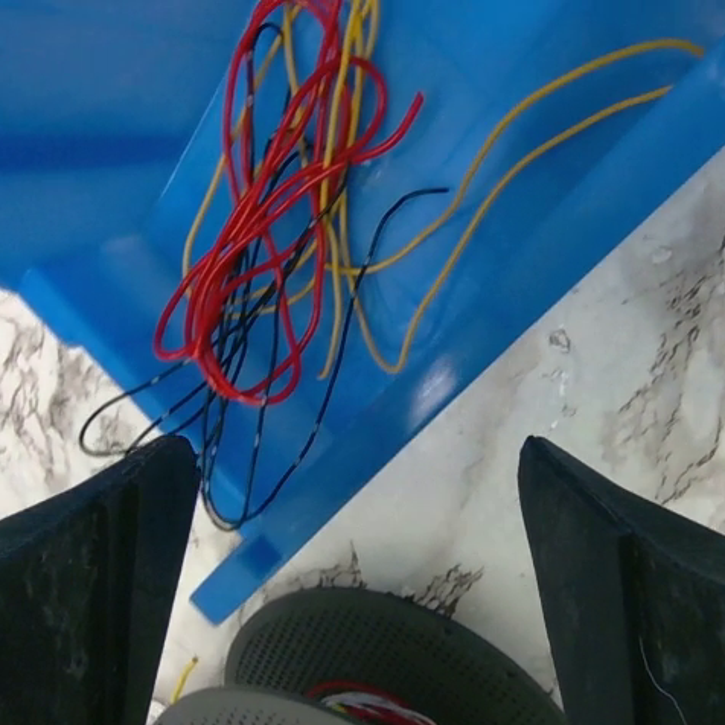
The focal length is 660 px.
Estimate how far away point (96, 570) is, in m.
0.098
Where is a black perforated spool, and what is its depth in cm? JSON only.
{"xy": [354, 635], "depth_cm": 29.1}
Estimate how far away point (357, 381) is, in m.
0.251
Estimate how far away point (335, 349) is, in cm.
24.8
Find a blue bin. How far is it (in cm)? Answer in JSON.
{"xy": [31, 182], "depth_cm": 20.8}
